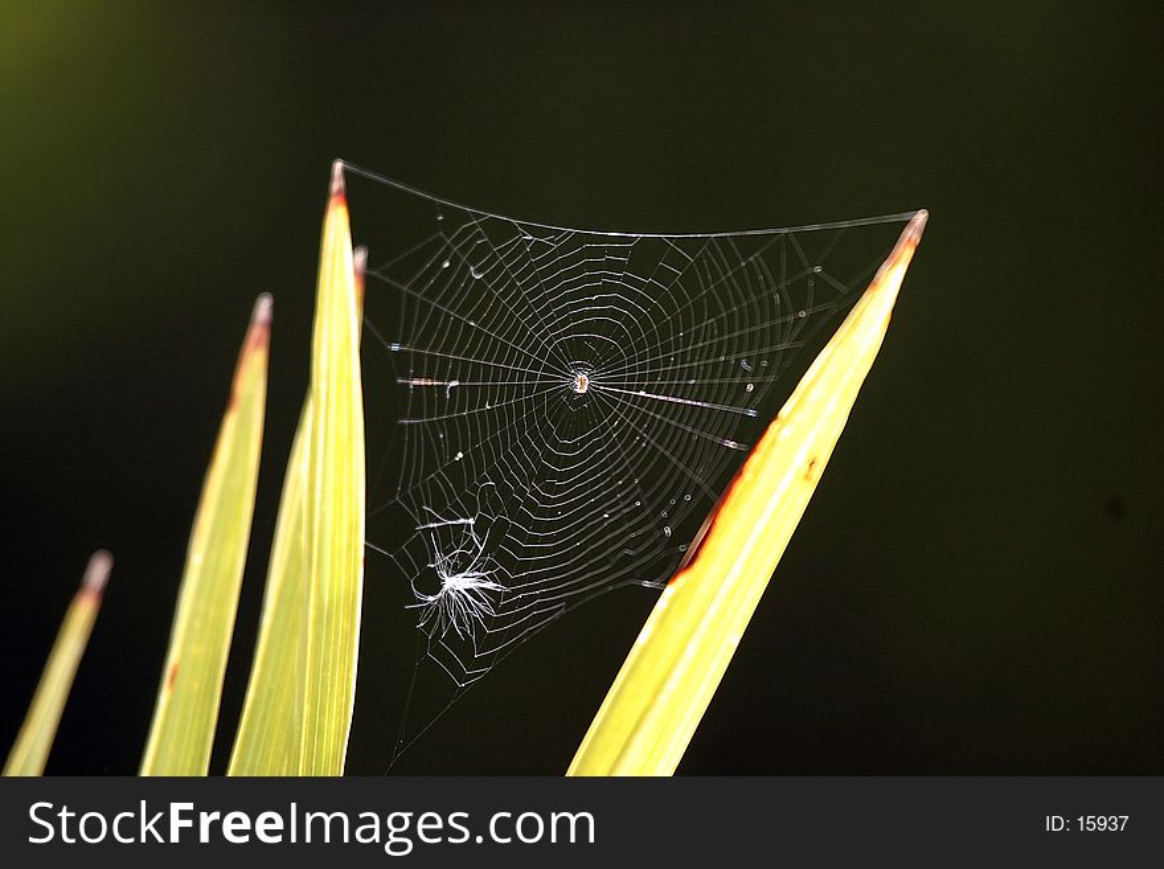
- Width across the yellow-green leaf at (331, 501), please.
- Maybe 1.1 centimetres.
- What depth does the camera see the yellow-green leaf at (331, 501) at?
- 21.5 centimetres from the camera.
